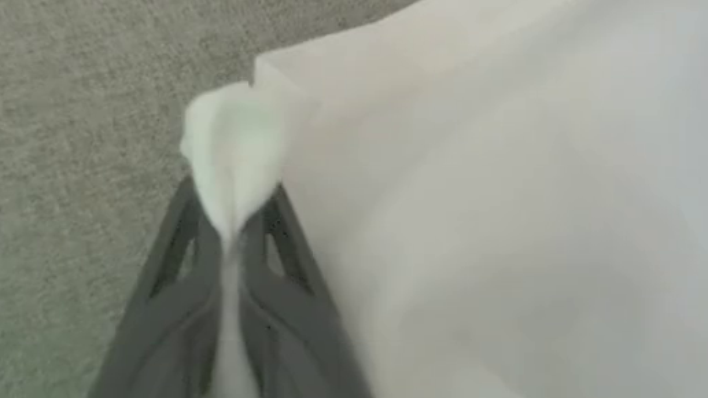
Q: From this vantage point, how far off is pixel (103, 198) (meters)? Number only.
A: 0.114
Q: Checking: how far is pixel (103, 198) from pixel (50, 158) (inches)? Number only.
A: 0.5
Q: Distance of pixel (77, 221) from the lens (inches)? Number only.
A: 4.4
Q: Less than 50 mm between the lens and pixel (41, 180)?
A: No
